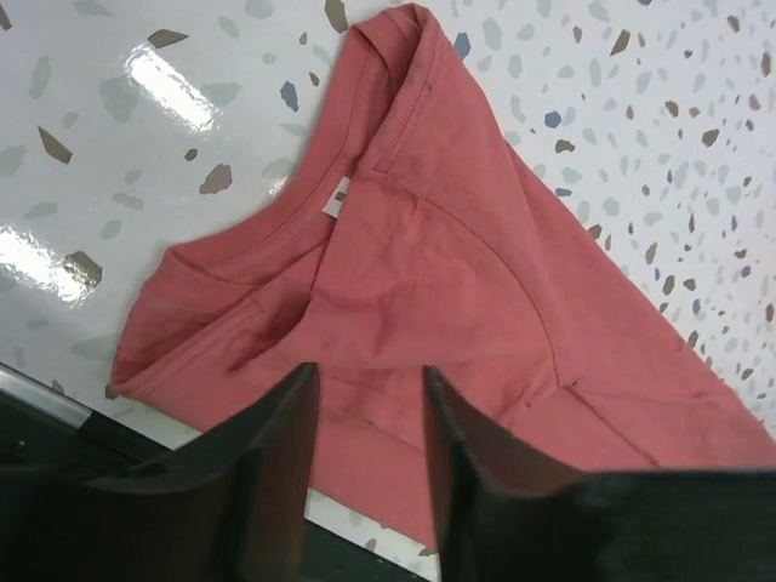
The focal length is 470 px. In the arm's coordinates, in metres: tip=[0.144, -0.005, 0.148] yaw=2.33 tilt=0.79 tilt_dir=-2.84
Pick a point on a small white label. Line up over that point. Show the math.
Small white label: pixel (332, 209)
Where the gripper would land: (282, 303)
Gap right in the image: about 0.033 m
Gap up in the image: about 0.054 m
Image right, in the arm's axes = (cos(yaw), sin(yaw)) = (cos(2.33), sin(2.33)) = (-0.688, 0.725)
Image up, in the arm's axes = (-sin(yaw), cos(yaw)) = (-0.725, -0.688)
Move = gap right * image right + gap up * image up = 0.033 * (-0.688, 0.725) + 0.054 * (-0.725, -0.688) = (-0.062, -0.013) m
New position = tip + move = (0.144, -0.005) + (-0.062, -0.013) = (0.082, -0.018) m
Length of the move = sqrt((-0.062)^2 + (-0.013)^2) = 0.063 m
Lined up before the move (within 0.02 m)? 0.063 >= 0.02, so no
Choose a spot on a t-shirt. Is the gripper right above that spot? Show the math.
T-shirt: pixel (454, 266)
Where the gripper would land: (282, 303)
Gap right in the image: about 0.120 m
Gap up in the image: about 0.017 m
Image right, in the arm's axes = (cos(yaw), sin(yaw)) = (cos(2.33), sin(2.33)) = (-0.688, 0.725)
Image up, in the arm's axes = (-sin(yaw), cos(yaw)) = (-0.725, -0.688)
Move = gap right * image right + gap up * image up = 0.120 * (-0.688, 0.725) + 0.017 * (-0.725, -0.688) = (-0.095, 0.075) m
New position = tip + move = (0.144, -0.005) + (-0.095, 0.075) = (0.049, 0.070) m
Length of the move = sqrt((-0.095)^2 + 0.075^2) = 0.121 m
Lined up (within 0.02 m)? 0.121 >= 0.02, so no
